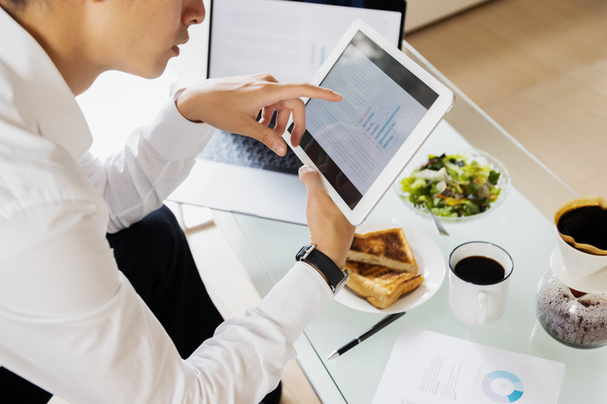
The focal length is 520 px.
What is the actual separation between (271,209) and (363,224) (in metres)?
0.25

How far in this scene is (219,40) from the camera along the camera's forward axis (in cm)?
143

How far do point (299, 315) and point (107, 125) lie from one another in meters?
1.47

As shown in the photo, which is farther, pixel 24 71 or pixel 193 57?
pixel 193 57

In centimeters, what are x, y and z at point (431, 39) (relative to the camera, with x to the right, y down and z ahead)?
(74, -94, 300)

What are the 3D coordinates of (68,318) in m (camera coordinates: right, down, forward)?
(-0.28, 0.14, 0.62)

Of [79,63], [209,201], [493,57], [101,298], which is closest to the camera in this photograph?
[101,298]

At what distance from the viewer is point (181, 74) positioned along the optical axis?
172 cm

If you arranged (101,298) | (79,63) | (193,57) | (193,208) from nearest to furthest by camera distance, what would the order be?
(101,298) < (79,63) < (193,57) < (193,208)

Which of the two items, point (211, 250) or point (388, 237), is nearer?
point (388, 237)

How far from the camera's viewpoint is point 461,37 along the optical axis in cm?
299

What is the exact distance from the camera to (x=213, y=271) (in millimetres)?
1952

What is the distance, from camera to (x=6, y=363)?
0.68m

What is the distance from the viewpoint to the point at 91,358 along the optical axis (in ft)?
2.09

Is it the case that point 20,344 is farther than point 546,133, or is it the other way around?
point 546,133

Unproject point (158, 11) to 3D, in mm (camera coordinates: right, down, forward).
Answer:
(-222, -292, 794)

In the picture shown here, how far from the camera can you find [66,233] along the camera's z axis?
0.60m

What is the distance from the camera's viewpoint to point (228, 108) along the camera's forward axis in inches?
39.6

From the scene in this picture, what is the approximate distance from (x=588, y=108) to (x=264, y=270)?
2027 millimetres

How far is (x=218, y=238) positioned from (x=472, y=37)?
1927mm

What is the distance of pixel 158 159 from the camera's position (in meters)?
1.14

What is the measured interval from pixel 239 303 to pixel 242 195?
26.2 inches

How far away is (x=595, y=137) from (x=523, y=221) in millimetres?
1470
